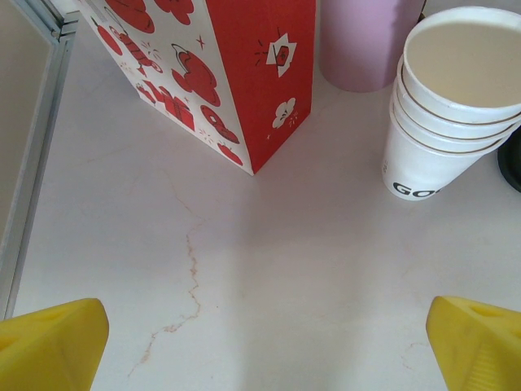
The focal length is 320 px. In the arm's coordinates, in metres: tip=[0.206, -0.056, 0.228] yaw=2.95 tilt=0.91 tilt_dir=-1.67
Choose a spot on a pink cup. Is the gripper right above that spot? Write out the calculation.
Pink cup: at (364, 32)
Where the gripper would land: (295, 338)
Error right in the picture ≈ 0.088 m
Error up in the picture ≈ 0.278 m
Picture right, in the arm's axes = (cos(yaw), sin(yaw)) = (cos(2.95), sin(2.95)) = (-0.982, 0.190)
Picture up, in the arm's axes = (-sin(yaw), cos(yaw)) = (-0.190, -0.982)
Move = error right * picture right + error up * picture up = 0.088 * (-0.982, 0.190) + 0.278 * (-0.190, -0.982) = (-0.139, -0.256) m
New position = tip + move = (0.206, -0.056) + (-0.139, -0.256) = (0.067, -0.312) m
Distance to move = sqrt((-0.139)^2 + (-0.256)^2) = 0.291 m
Lined up (within 0.02 m)? 0.291 >= 0.02, so no
